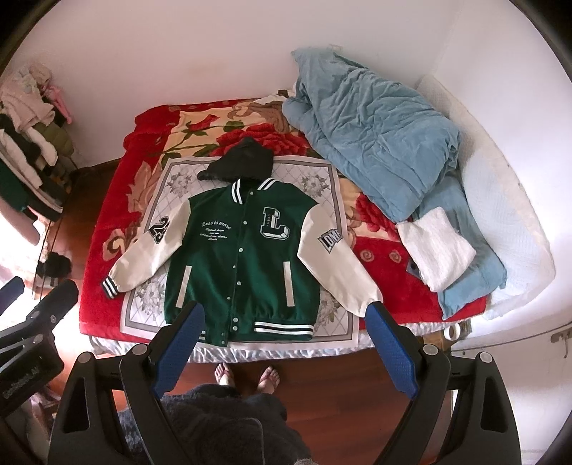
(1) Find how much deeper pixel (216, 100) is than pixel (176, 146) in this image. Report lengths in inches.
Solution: 6.9 inches.
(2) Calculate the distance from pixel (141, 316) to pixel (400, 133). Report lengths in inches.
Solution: 54.4 inches.
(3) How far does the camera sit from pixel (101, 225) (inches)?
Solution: 30.4 inches.
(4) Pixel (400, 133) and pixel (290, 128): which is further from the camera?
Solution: Pixel (290, 128).
